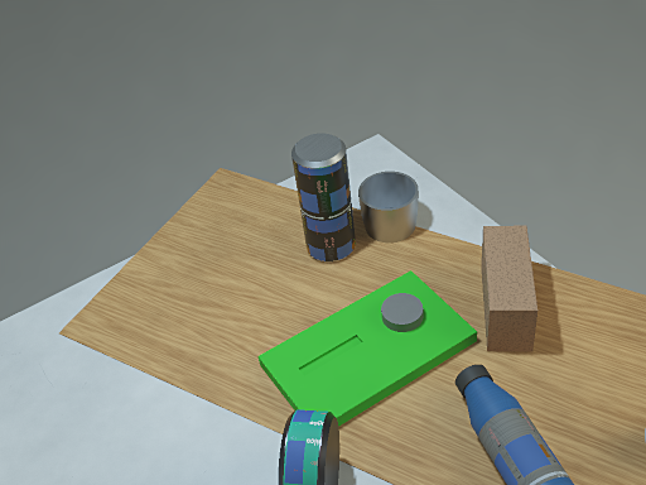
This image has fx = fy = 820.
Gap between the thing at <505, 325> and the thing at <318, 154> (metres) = 0.133
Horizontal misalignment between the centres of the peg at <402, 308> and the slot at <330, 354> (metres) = 0.080
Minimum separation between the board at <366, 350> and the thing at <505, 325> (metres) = 0.009
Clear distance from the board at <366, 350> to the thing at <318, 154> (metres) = 0.065
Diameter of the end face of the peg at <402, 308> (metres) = 0.039
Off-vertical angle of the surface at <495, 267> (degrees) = 90
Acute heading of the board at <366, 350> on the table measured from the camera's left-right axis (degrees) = 33
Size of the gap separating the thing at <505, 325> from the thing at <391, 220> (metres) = 0.083
